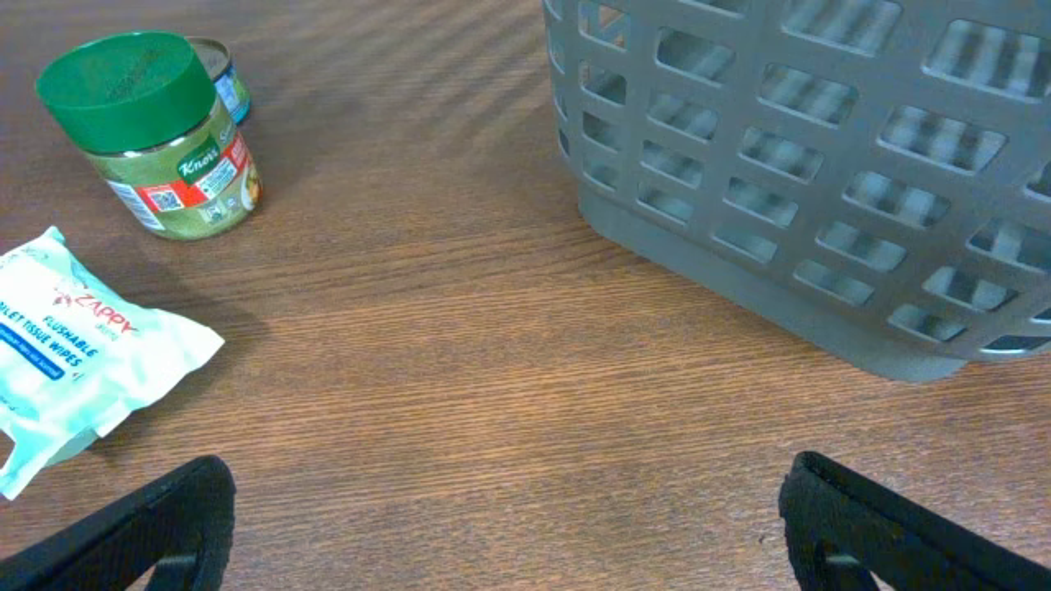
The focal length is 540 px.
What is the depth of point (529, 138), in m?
0.34
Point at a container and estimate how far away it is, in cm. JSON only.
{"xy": [125, 91], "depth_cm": 23.1}
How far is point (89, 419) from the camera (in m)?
0.20
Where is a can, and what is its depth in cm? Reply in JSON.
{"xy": [220, 59], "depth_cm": 33.7}
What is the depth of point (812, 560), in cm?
7.4
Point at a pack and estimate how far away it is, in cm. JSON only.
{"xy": [96, 352], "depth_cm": 21.1}
